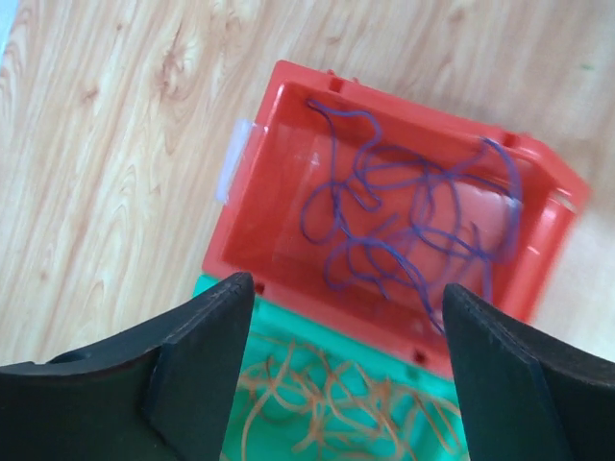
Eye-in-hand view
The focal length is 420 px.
<question>Could you tell me how far apart the surface at (361, 143) and the surface at (299, 151) really are? Use a full sentence.</question>
<answer>The vector from the surface at (361, 143) to the surface at (299, 151) has a length of 43 mm.</answer>
<question>Quick one: depth of the surface at (299, 151)? Use a full sentence.</question>
<answer>The surface at (299, 151) has a depth from the camera of 269 mm.</answer>
<question>How much deeper does the surface at (88, 119) sit in the image than the surface at (361, 143)? Use a full sentence.</question>
<answer>The surface at (88, 119) is more remote from the camera than the surface at (361, 143) by 66 mm.</answer>
<question>Along the viewing direction, how far away is the surface at (262, 437)? Use a full sentence.</question>
<answer>The surface at (262, 437) lies at roughly 273 mm from the camera.</answer>
<question>Estimate the camera's range to the surface at (377, 393). Tell me briefly.</question>
<answer>The depth of the surface at (377, 393) is 274 mm.</answer>
<question>Guess how far the surface at (114, 141) is from the lens. Use a full sentence.</question>
<answer>Seen from the camera, the surface at (114, 141) lies at a depth of 336 mm.</answer>
<question>If I drew a straight line from the surface at (377, 393) to the surface at (262, 437), how long would it be? Use a full sentence.</question>
<answer>distance from the surface at (377, 393) to the surface at (262, 437) is roughly 80 mm</answer>
